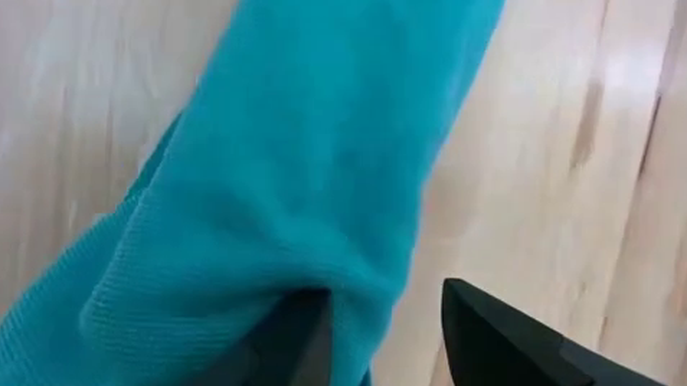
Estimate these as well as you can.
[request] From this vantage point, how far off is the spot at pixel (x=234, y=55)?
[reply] I'd say 12.0 cm.
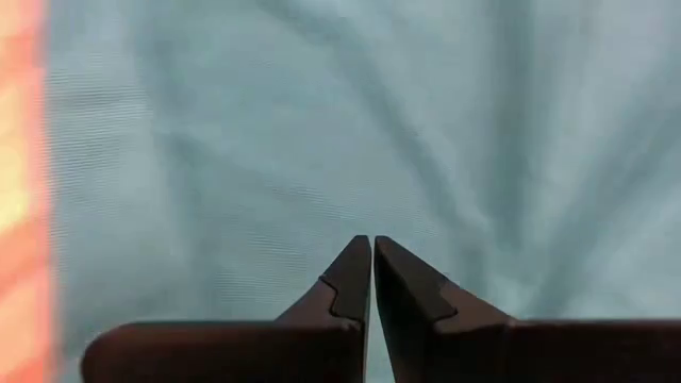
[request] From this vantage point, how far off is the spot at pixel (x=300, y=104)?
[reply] I'd say 16.5 cm.
